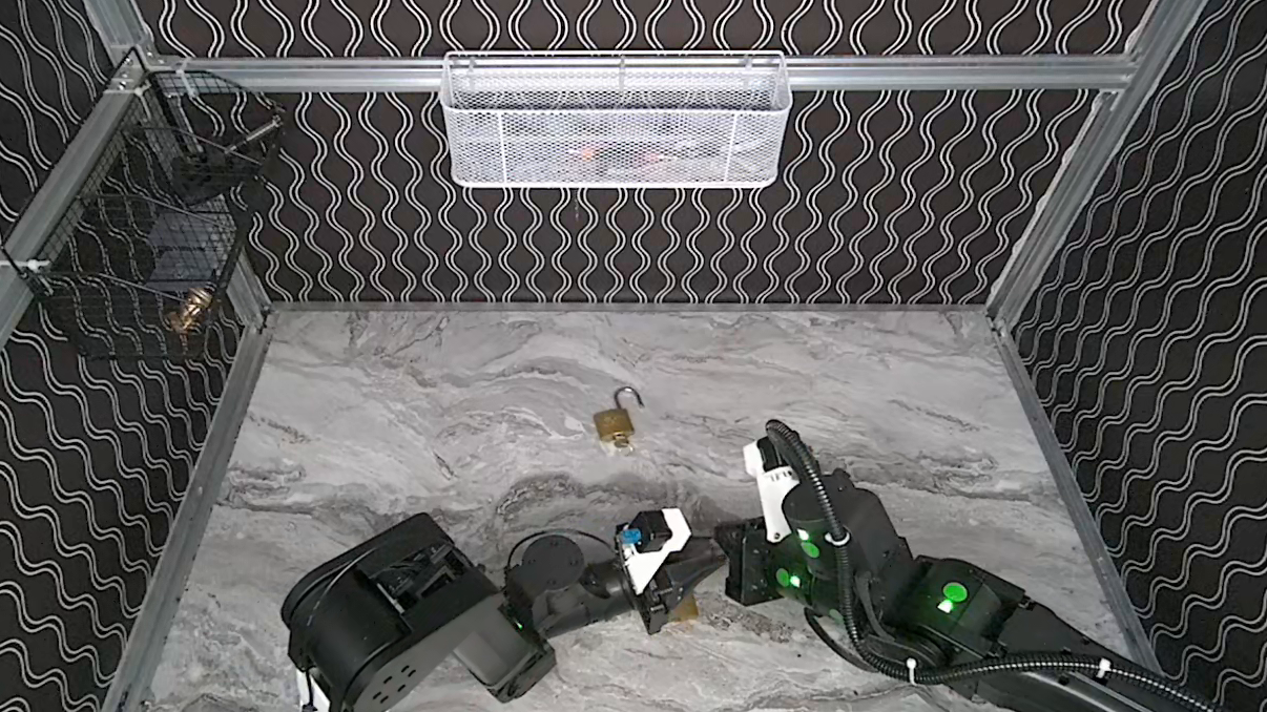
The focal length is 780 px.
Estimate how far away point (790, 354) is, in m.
1.18
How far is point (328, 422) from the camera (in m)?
1.10
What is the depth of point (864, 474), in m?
1.04
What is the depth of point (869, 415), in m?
1.10
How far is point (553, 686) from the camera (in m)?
0.87
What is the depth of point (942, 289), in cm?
124.9
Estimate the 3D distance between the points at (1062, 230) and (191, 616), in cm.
125.9
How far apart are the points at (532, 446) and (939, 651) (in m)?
0.63
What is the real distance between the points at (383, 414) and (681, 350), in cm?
44.4
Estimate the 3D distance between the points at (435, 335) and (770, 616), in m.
0.63
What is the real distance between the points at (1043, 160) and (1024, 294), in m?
0.23
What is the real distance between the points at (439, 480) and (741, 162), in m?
0.55
